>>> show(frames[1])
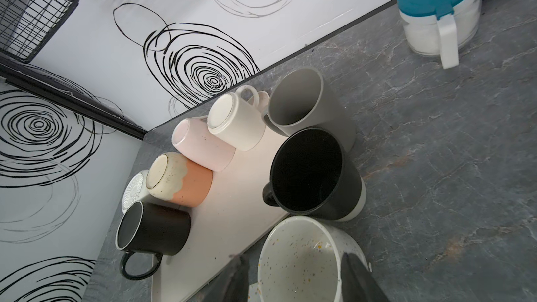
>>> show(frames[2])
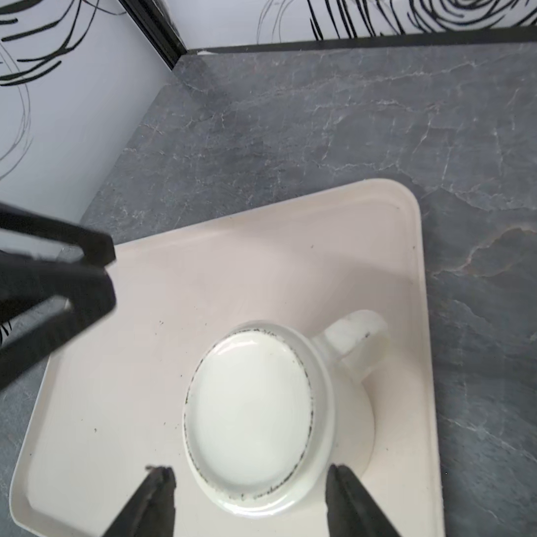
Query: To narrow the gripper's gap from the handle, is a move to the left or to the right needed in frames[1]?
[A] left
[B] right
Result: A
